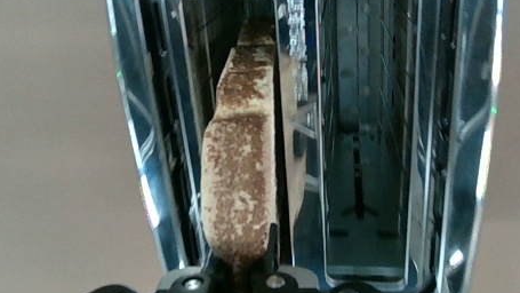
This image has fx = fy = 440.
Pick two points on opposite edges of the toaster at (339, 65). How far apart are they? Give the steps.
Real size ≈ 15.1 cm
Edges: (116, 54), (499, 74)
Apparent size = √((499 − 116)² + (74 − 54)²) = 384 px
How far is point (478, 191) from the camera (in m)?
0.19
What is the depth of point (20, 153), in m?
0.43
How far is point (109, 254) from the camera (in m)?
0.47
